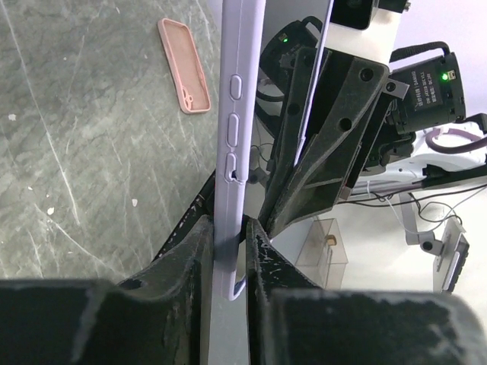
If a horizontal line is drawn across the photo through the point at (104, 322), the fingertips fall above it.
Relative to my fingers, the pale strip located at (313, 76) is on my right.
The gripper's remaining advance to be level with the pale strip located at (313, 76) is 10 cm.
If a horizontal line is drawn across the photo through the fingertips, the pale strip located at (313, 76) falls above it.
